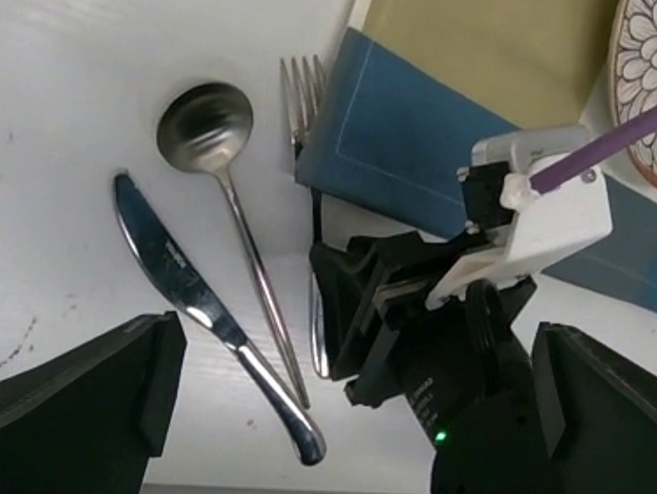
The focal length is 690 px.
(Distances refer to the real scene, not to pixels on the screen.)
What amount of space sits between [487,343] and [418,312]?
0.102 ft

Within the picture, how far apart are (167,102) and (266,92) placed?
4.9cm

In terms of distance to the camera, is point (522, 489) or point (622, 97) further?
point (622, 97)

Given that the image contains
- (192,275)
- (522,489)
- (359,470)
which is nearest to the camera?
(522,489)

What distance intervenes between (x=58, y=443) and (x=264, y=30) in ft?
0.90

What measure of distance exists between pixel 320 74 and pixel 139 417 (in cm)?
25.9

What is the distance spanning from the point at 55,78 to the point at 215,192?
0.09m

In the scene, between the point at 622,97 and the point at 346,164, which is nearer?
the point at 346,164

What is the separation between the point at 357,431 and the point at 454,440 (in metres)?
0.26

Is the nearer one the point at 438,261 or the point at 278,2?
the point at 438,261

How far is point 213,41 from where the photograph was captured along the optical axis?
336 mm

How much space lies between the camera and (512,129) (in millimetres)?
424

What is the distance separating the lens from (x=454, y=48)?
15.24 inches

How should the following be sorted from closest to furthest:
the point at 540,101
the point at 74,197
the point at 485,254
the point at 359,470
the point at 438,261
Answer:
the point at 485,254
the point at 438,261
the point at 74,197
the point at 540,101
the point at 359,470

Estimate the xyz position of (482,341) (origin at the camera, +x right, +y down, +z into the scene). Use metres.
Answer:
(0.060, 0.037, 0.263)

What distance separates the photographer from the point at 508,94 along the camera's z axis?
41.4 cm

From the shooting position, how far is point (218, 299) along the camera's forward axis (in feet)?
1.25

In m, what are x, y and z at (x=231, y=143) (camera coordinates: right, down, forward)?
(-0.047, -0.050, 0.342)

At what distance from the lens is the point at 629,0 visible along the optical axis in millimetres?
416

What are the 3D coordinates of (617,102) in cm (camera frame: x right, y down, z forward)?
(18.0, -9.0, 41.7)

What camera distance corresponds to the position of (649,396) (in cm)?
9.6

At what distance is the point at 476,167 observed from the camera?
248 mm

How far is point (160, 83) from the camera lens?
1.088 ft
